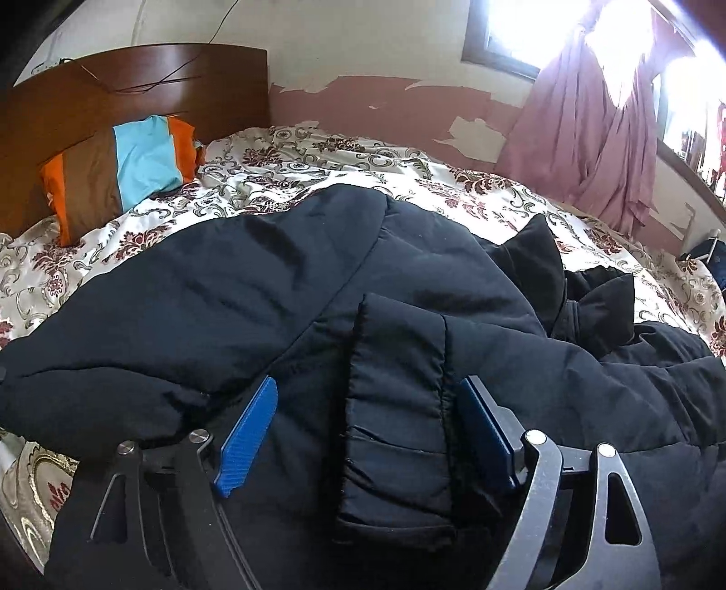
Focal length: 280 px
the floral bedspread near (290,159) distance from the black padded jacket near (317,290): 83.9 centimeters.
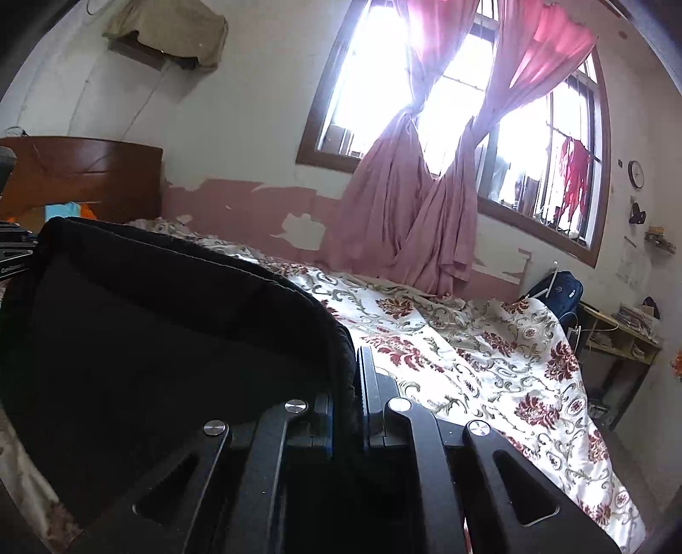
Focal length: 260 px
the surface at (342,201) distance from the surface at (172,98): 124.6 centimeters.
